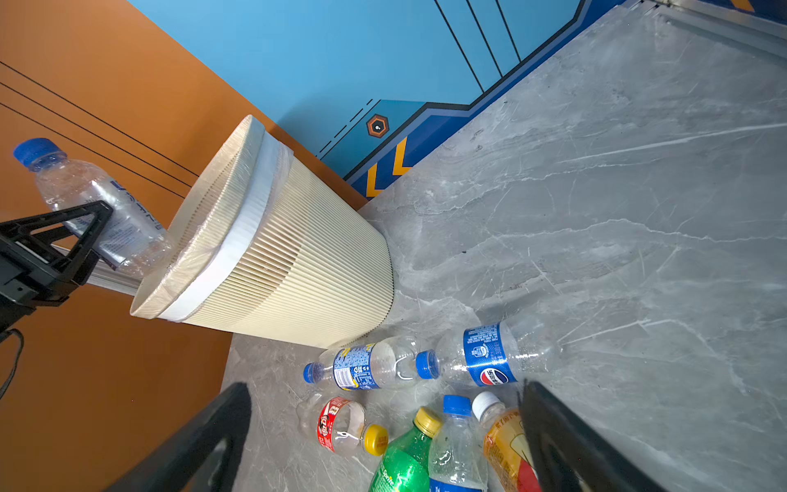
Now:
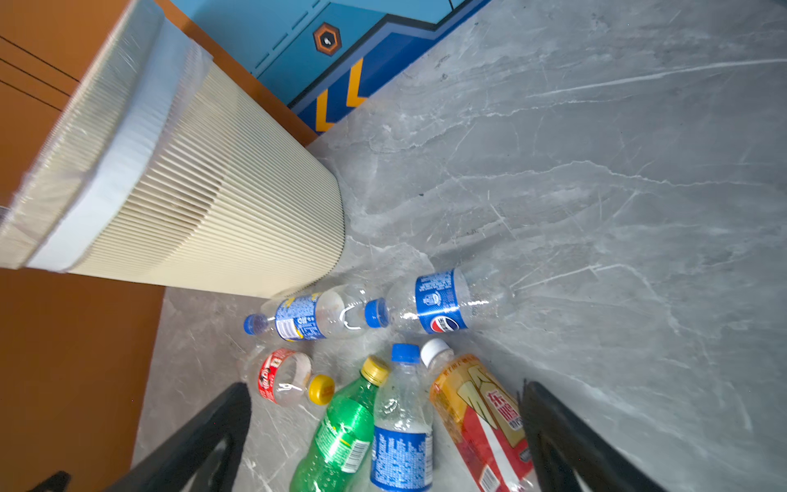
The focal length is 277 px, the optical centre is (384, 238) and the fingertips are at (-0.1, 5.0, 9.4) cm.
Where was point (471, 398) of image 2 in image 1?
[525, 451]
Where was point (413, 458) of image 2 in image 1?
out of view
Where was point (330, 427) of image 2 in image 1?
[386, 477]
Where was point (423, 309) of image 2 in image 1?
[472, 361]
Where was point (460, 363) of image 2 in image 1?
[512, 416]
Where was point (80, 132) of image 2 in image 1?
[215, 221]
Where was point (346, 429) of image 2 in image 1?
[402, 480]
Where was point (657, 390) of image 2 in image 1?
[730, 456]
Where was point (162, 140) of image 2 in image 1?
[262, 221]
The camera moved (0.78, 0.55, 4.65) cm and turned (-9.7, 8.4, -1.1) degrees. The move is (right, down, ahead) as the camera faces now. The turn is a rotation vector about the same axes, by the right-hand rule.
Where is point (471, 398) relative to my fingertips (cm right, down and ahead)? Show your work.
In image 1: (525, 451)
Lens distortion: small, but non-square pixels can throw off triangulation
Depth ≈ 22.2 cm
Right of the camera ≈ 7.0 cm
Down from the camera ≈ 12.0 cm
Offset = (right, down, depth) - fingertips = (7.0, 12.0, 22.2) - (-0.1, 5.0, 9.4) = (7.1, 7.0, 12.8) cm
Is that point where the fingertips would close? no
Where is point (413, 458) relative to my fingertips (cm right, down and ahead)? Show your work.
In image 1: out of view, so can't triangulate
Depth ≈ 24.0 cm
Right of the camera ≈ 2.6 cm
Down from the camera ≈ 17.9 cm
Offset = (right, down, depth) - fingertips = (2.6, 17.9, 24.0) - (-0.1, 5.0, 9.4) = (2.7, 12.9, 14.6) cm
Is that point where the fingertips would close? no
